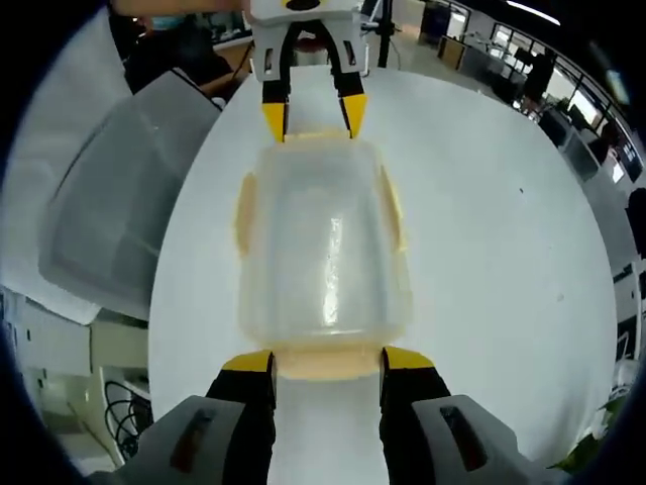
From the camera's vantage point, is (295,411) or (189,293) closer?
(295,411)

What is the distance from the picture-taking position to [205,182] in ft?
0.878

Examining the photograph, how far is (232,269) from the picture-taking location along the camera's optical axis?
21.4 cm

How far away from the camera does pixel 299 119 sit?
0.324m

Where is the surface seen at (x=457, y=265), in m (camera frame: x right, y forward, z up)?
(0.153, 0.213, -0.019)

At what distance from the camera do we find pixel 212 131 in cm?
32.5

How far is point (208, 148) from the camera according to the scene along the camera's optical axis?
0.995 feet

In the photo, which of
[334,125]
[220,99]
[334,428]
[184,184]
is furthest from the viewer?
[220,99]

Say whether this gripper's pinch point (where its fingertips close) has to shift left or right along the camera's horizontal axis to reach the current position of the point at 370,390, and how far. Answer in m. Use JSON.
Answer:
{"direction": "right", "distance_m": 0.031}

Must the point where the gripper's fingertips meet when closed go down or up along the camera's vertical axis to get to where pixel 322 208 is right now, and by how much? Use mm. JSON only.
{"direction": "up", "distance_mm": 96}

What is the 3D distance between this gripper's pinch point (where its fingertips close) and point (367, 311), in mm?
53

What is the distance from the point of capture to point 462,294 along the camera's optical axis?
19.9cm

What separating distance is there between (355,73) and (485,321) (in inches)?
11.29

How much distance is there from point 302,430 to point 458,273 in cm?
23.4

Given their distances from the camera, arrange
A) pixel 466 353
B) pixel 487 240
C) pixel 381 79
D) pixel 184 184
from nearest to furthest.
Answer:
pixel 466 353 → pixel 487 240 → pixel 184 184 → pixel 381 79

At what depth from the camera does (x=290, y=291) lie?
182 millimetres

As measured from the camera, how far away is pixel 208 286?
0.675 feet

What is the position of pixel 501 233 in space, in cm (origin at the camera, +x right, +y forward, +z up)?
(25.3, 23.1, 2.2)

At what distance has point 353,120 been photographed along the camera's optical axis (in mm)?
169

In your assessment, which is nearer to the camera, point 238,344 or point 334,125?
point 238,344

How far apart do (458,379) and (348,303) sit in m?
0.151

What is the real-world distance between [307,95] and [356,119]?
0.296 meters

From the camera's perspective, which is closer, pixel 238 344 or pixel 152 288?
pixel 238 344

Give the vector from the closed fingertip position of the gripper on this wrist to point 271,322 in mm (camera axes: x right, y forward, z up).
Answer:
(-58, 45, -8)

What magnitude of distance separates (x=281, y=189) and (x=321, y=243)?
77 mm

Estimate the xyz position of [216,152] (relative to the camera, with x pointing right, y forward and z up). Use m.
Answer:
(-0.181, 0.296, 0.161)

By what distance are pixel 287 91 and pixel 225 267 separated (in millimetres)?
188
